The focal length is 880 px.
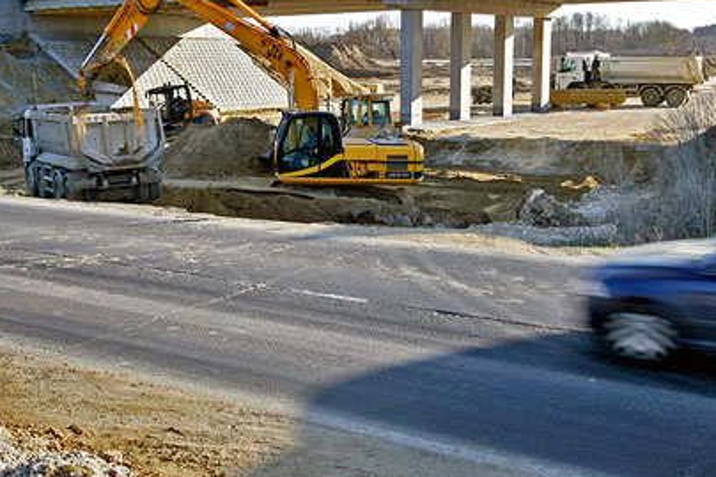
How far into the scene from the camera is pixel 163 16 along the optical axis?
48860 mm

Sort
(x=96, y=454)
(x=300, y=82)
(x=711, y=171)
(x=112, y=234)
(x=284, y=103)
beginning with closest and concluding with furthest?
(x=96, y=454) → (x=112, y=234) → (x=711, y=171) → (x=300, y=82) → (x=284, y=103)

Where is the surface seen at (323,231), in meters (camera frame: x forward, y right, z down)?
(15.40, -0.61, -0.13)

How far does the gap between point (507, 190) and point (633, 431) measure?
1798 cm

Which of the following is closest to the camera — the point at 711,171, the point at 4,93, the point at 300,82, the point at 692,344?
the point at 692,344

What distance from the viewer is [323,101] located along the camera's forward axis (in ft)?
97.8

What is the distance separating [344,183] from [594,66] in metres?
31.5

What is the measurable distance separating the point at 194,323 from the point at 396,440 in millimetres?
3852

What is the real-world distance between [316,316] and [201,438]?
3.46m

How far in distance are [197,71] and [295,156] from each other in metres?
30.8

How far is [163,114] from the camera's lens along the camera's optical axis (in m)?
34.0

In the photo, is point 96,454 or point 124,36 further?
point 124,36

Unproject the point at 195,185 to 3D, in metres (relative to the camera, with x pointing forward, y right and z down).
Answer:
(24.05, -4.44, -1.46)

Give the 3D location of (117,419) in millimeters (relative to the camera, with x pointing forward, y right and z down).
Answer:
(7390, -2001, 1505)

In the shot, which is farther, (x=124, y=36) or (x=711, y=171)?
(x=124, y=36)

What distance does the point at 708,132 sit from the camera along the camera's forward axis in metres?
21.4

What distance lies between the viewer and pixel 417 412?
7.53 m

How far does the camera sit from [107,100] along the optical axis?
40115 millimetres

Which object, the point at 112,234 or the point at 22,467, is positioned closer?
the point at 22,467

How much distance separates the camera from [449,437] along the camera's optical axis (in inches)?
277

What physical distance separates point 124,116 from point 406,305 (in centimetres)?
1187

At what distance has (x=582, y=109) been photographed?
160 ft

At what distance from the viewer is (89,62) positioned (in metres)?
22.9
